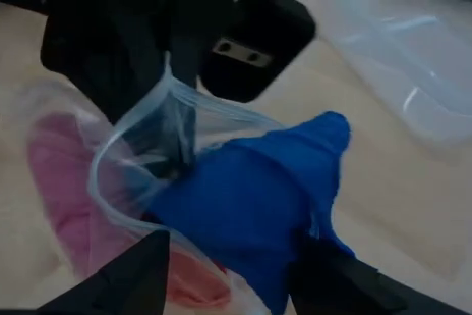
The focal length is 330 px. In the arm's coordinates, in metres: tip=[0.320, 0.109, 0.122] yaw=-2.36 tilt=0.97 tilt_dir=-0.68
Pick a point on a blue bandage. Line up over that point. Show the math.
Blue bandage: pixel (255, 208)
Spot straight below the gripper: (225, 241)
Error right in the image ~ 0.010 m
Error up in the image ~ 0.001 m
Image right, in the arm's axes = (cos(yaw), sin(yaw)) = (cos(-2.36), sin(-2.36)) = (-0.710, -0.704)
Image up, in the arm's axes = (-sin(yaw), cos(yaw)) = (0.704, -0.710)
Move = error right * image right + error up * image up = 0.010 * (-0.710, -0.704) + 0.001 * (0.704, -0.710) = (-0.006, -0.008) m
Goal = tip + move = (0.320, 0.109) + (-0.006, -0.008) = (0.314, 0.101) m
Distance to move = sqrt((-0.006)**2 + (-0.008)**2) = 0.010 m
Lined up to begin with (within 0.02 m)? 0.010 < 0.02, so yes
